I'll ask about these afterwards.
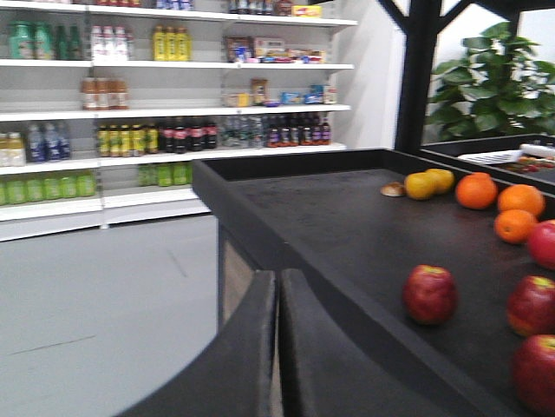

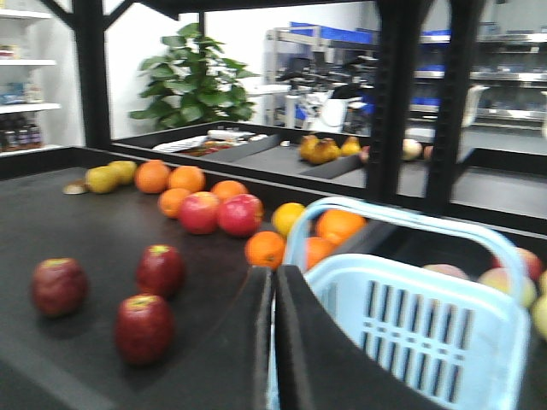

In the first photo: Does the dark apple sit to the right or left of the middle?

Right.

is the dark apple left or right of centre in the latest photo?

Left.

